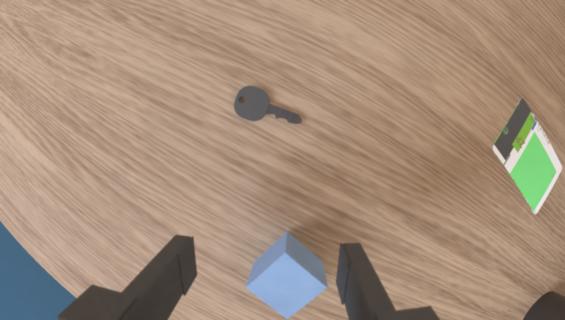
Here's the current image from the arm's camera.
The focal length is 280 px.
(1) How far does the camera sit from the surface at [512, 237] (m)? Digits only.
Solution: 0.168
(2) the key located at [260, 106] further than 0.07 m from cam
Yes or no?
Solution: Yes.
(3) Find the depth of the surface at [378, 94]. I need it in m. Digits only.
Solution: 0.163
